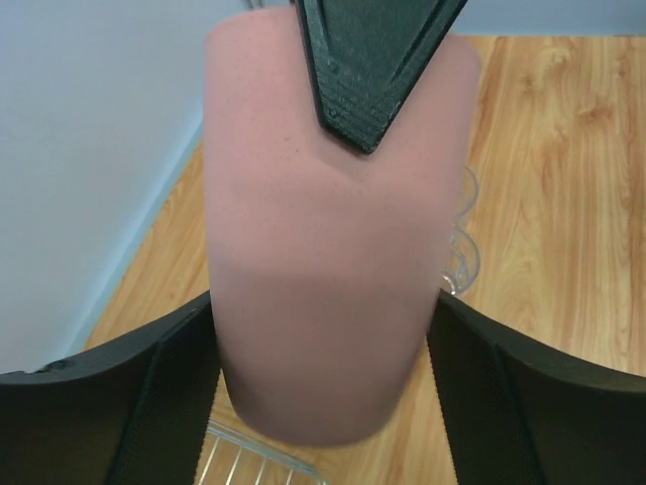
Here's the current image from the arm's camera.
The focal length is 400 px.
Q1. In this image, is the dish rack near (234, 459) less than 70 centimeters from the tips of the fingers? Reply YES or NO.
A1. YES

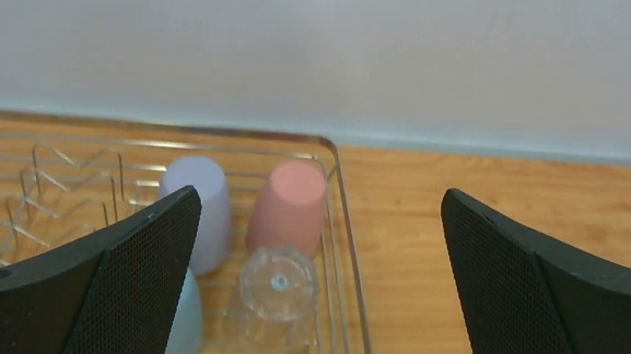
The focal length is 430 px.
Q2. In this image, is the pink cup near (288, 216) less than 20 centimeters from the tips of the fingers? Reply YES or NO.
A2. NO

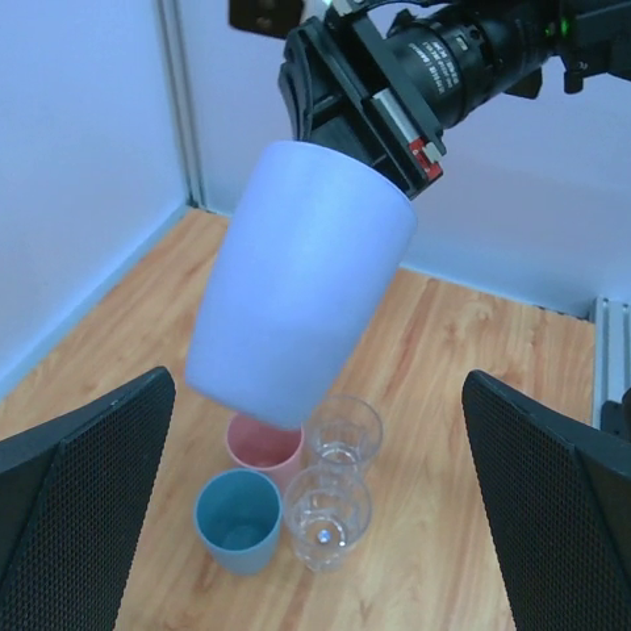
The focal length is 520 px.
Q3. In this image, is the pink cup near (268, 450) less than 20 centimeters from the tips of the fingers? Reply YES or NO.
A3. NO

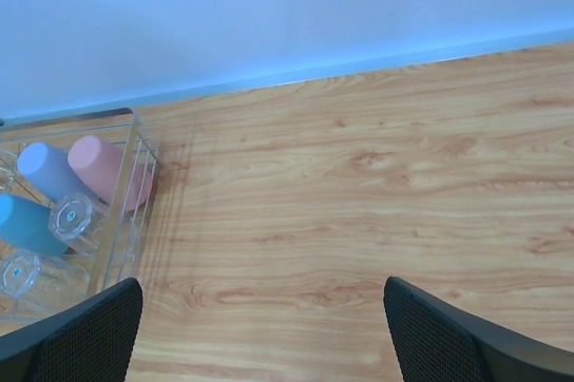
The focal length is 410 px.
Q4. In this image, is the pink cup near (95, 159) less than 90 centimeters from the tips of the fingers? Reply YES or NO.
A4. YES

